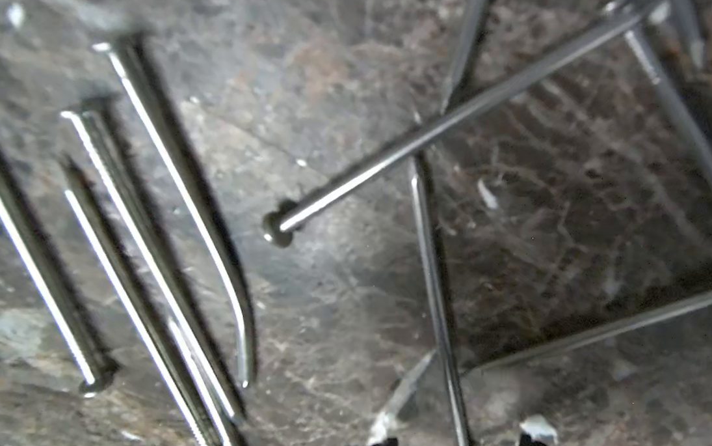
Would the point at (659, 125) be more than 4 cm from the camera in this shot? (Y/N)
Y
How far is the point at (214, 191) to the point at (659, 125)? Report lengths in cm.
8 cm
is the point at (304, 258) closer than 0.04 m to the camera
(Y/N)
N
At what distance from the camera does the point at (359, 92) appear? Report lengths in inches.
3 in
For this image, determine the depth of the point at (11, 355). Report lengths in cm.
12 cm
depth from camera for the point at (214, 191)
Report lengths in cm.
9 cm
